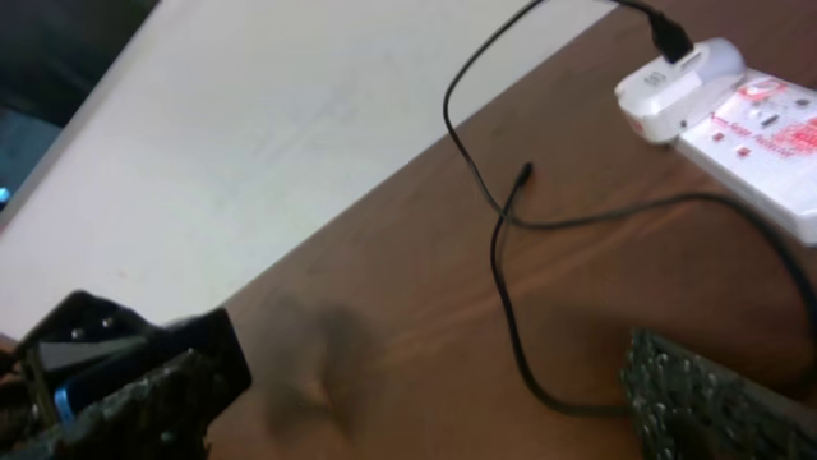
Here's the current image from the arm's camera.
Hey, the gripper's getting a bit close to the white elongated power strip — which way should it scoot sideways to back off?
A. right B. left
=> B. left
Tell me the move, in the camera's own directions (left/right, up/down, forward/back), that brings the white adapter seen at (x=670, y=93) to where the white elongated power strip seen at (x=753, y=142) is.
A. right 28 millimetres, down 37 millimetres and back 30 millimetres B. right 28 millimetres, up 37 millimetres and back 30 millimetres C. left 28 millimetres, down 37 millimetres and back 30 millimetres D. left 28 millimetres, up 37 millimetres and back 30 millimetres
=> A. right 28 millimetres, down 37 millimetres and back 30 millimetres
